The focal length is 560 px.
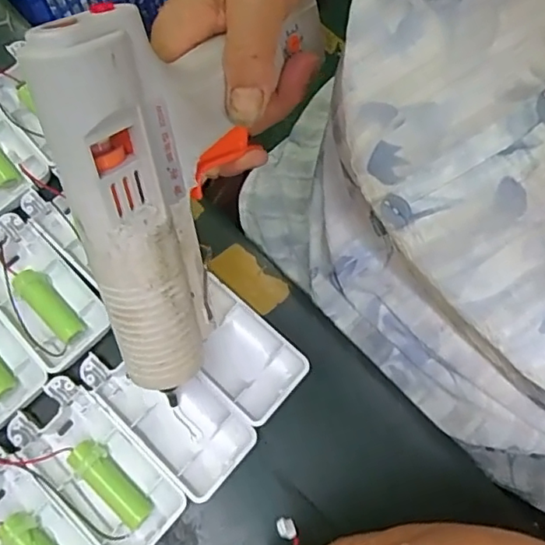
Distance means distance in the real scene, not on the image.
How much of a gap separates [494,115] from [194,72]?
0.12 m

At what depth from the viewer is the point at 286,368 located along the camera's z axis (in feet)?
1.02

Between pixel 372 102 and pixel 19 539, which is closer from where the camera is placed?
pixel 372 102

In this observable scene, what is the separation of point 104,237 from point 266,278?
128 millimetres

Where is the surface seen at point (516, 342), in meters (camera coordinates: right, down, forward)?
(0.094, 0.026, 0.227)

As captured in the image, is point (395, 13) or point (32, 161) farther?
point (32, 161)

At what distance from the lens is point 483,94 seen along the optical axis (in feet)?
0.66

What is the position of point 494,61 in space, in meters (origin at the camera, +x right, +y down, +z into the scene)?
(0.078, -0.075, 0.197)

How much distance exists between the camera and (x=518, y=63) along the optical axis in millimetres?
195

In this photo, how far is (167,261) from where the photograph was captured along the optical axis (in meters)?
0.24

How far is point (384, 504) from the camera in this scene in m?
0.31

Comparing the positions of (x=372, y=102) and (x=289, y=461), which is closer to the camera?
(x=372, y=102)

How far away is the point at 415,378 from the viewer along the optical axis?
0.35m

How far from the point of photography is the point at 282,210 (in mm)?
411

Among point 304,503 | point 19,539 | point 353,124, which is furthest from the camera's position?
point 304,503

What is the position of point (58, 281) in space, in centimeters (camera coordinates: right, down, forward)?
(-12.5, 0.5, 32.1)

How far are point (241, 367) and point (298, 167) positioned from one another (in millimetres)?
161

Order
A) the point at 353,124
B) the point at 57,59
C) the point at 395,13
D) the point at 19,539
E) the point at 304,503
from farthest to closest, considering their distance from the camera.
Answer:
the point at 304,503, the point at 19,539, the point at 353,124, the point at 395,13, the point at 57,59

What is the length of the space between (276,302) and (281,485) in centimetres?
9.7

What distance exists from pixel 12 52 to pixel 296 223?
224 millimetres

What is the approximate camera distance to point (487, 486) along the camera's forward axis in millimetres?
313

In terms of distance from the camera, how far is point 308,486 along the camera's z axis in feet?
1.02
